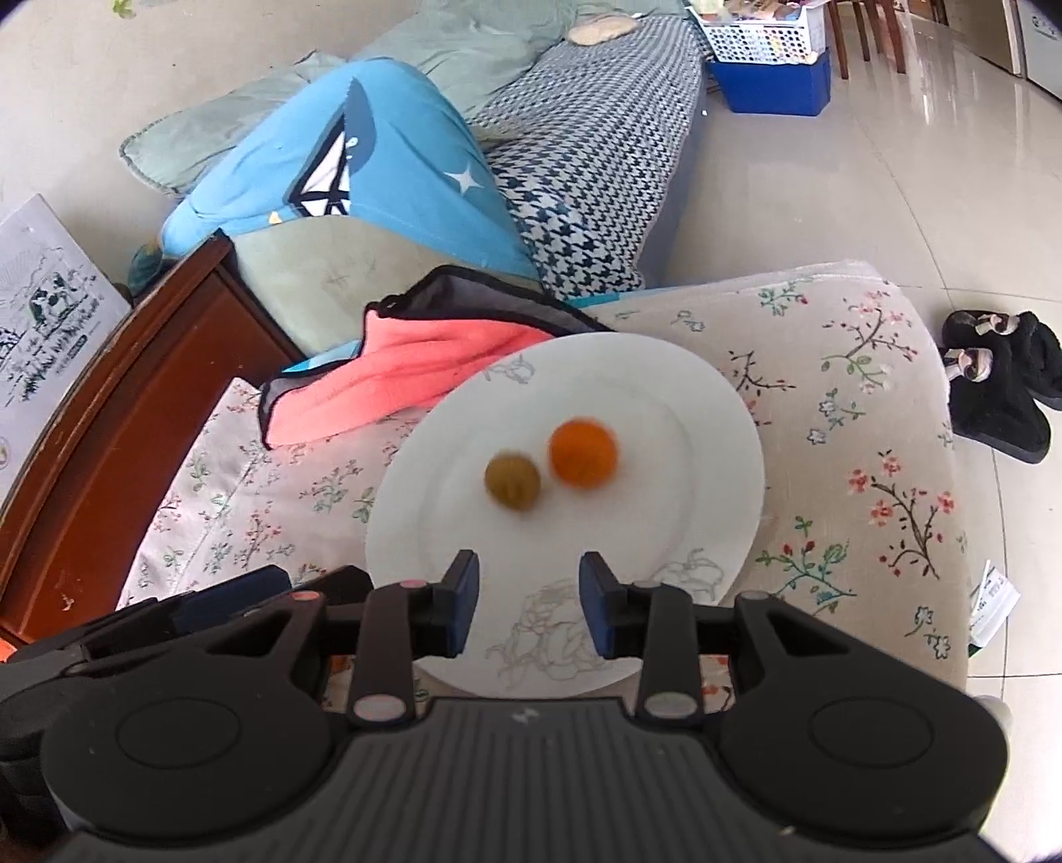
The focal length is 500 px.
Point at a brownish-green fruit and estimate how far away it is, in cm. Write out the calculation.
Position in the image: (512, 480)
Endpoints: (486, 467), (540, 494)
Size in the image = sqrt((540 - 486)**2 + (494 - 467)**2) = 60 px
Physical size ~ 2.9 cm
Depth = focal length * physical size / size in the image = 500 * 2.9 / 60 = 24.2 cm
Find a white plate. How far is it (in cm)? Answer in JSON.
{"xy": [724, 425], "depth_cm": 21.3}
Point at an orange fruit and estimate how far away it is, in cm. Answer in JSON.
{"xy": [583, 453], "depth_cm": 23.1}
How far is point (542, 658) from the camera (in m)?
0.184
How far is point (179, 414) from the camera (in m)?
0.409
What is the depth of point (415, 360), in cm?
33.9
